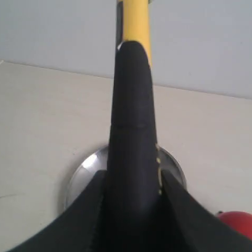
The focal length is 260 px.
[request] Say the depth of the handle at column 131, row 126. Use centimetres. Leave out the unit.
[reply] 9.9
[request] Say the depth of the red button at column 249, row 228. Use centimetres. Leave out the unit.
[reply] 29.9
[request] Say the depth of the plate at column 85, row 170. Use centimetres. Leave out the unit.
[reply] 46.8
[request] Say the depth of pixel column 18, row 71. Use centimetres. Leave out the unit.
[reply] 77.2
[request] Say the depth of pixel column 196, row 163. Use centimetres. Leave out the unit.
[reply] 44.7
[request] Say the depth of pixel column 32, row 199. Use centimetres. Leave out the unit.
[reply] 47.2
